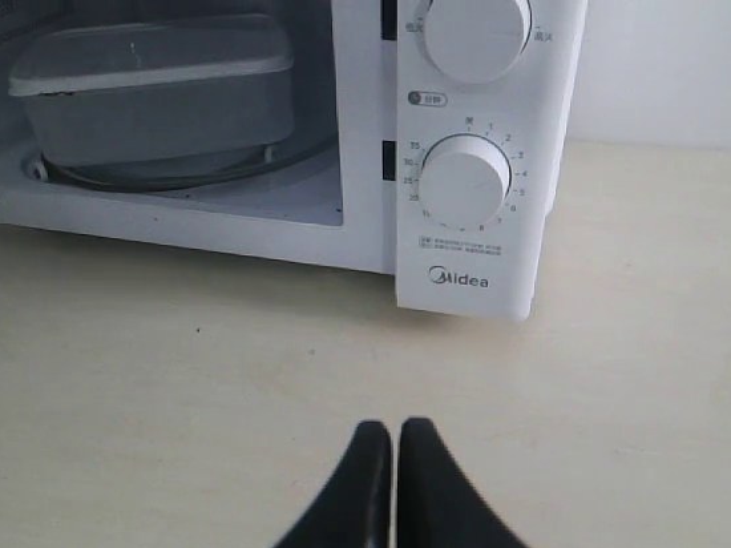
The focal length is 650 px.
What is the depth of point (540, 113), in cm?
31.4
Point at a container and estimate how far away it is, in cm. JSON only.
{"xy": [148, 87], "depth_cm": 43.6}
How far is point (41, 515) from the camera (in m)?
0.306
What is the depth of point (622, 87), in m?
0.624
